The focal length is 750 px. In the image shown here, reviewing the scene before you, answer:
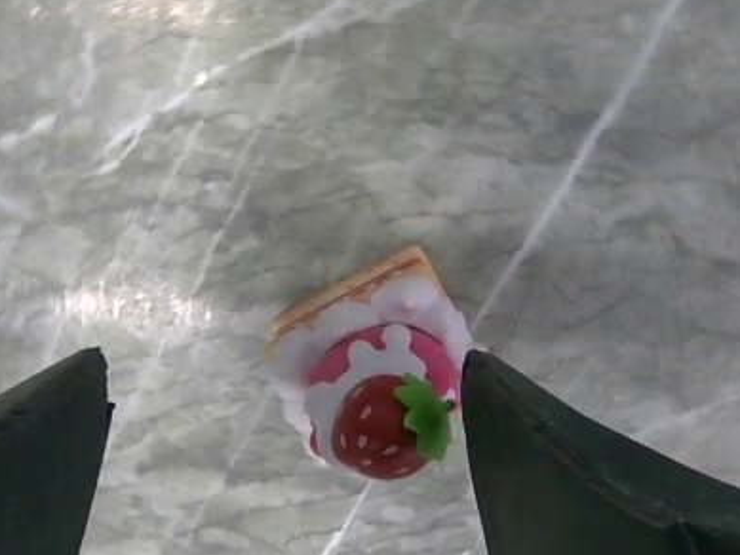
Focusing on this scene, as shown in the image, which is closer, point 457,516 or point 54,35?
point 54,35

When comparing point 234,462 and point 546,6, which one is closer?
point 546,6

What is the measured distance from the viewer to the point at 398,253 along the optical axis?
0.209m

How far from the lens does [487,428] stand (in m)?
0.128

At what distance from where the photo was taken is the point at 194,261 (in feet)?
0.683

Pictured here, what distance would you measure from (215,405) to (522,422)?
13.2cm

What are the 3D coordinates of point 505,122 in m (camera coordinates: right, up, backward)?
(0.035, 0.041, -0.201)

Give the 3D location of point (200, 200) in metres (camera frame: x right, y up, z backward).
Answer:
(-0.047, 0.021, -0.203)

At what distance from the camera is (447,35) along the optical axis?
0.195 meters

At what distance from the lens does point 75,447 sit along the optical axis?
12.6cm

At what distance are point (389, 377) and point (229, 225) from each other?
0.076 m

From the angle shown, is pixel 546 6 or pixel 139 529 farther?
pixel 139 529

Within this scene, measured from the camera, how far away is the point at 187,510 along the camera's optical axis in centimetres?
22.9

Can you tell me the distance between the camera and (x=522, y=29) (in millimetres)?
195

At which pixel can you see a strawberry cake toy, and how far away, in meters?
[375,377], 0.155 meters

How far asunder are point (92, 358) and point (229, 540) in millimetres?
117

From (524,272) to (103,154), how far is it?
121 mm

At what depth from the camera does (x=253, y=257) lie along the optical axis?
209 mm

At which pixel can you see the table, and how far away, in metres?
(259, 54), 0.194 metres
